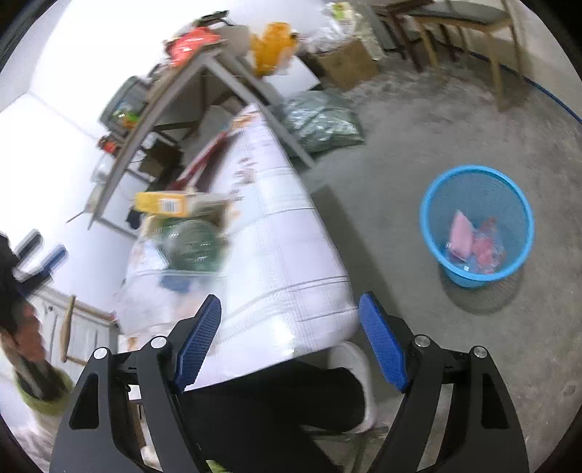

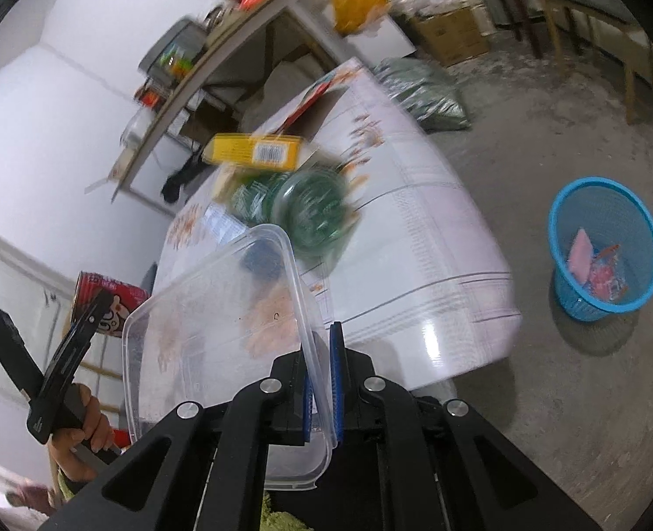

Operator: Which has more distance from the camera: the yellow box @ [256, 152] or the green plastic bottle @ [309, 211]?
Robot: the yellow box
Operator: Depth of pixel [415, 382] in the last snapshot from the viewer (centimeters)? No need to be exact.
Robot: approximately 15 cm
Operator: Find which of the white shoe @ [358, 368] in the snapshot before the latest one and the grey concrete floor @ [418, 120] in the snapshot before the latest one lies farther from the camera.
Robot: the grey concrete floor
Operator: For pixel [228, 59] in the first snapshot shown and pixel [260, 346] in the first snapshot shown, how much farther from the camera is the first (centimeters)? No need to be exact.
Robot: approximately 73 cm
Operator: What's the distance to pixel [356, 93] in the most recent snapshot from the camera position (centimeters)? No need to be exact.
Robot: approximately 36 cm
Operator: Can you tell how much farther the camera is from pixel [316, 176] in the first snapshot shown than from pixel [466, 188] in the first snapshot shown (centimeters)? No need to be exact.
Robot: approximately 58 cm
